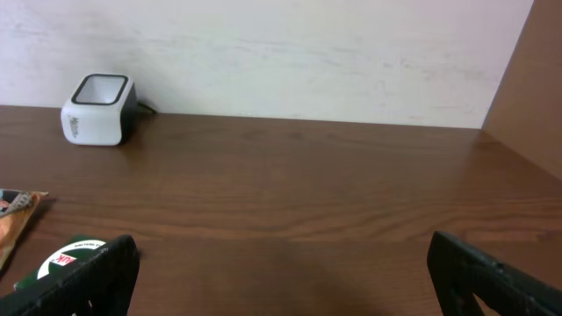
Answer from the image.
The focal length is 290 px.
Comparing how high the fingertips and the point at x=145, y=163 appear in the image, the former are lower.
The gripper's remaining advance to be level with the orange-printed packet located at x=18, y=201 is 6.8 in.
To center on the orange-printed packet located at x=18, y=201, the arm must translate left.
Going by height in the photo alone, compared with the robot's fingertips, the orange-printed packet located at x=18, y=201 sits higher.
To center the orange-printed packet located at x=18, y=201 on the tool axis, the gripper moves 10.6 in left and 3.6 in down.
